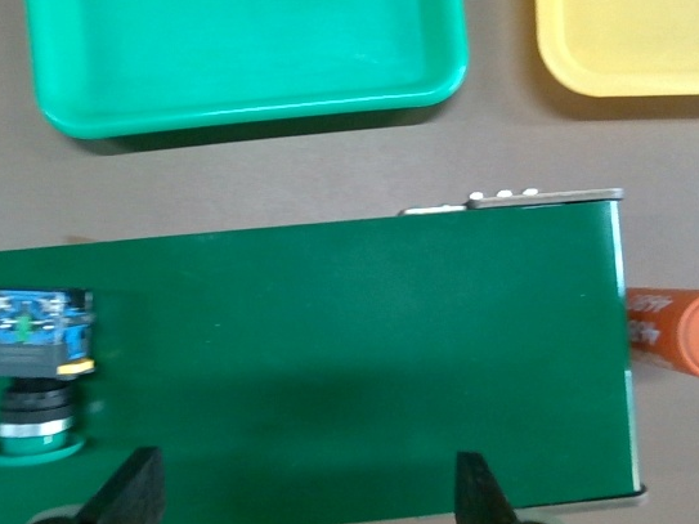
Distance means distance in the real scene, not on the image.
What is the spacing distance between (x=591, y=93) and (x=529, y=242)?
11.4 cm

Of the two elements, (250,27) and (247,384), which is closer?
(247,384)

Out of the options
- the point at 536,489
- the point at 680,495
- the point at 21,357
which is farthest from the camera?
the point at 680,495

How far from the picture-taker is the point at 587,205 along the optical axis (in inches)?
9.85

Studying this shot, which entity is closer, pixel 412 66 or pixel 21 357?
pixel 21 357

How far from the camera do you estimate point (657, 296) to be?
0.889ft

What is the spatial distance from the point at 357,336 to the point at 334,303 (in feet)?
0.065

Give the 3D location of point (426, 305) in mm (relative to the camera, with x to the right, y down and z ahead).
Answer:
(38, 22, 243)

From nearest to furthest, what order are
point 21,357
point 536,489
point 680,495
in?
1. point 21,357
2. point 536,489
3. point 680,495

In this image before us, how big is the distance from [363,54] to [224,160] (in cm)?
11.0

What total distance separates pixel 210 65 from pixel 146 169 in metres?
0.077

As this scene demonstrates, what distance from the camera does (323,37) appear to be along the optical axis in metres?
0.318

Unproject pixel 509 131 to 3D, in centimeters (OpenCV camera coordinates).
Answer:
(10.1, -8.2, 31.9)

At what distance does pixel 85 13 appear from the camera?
31.5cm

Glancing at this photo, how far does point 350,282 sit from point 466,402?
0.082 metres

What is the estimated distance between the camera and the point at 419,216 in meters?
0.245

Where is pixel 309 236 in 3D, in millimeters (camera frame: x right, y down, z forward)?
(-19, -12, 242)

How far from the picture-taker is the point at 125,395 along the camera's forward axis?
0.236 metres

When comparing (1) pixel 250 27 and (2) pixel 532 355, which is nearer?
(2) pixel 532 355

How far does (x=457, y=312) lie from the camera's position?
0.801 feet

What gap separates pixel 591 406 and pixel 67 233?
31.8cm

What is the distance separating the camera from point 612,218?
0.827 ft

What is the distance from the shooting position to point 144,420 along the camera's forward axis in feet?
0.774
